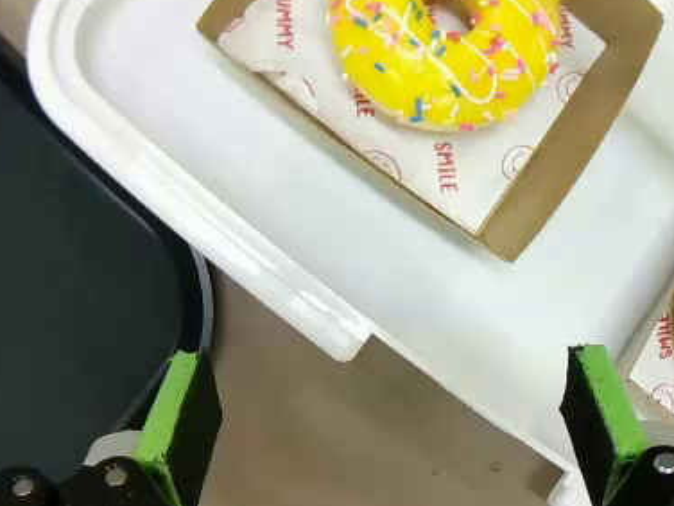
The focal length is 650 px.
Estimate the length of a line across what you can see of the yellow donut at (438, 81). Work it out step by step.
Actual span ~ 9.0 cm
Edge pixels: (328, 14), (558, 14)
Span in the image = 558 - 328 = 230 px
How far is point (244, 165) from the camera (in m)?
0.24
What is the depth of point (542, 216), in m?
0.24
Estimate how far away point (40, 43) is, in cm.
20.8
